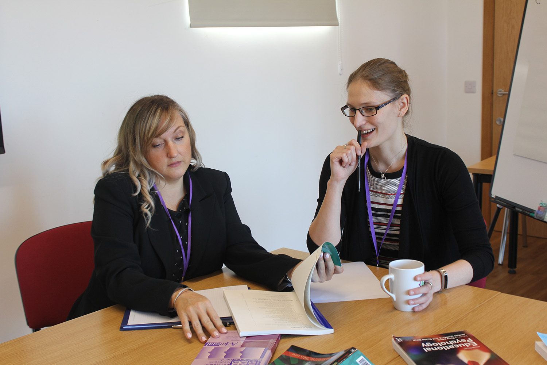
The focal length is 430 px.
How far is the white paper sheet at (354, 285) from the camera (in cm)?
126.1
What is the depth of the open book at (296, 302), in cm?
107.3
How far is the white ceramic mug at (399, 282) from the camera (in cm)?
106.8
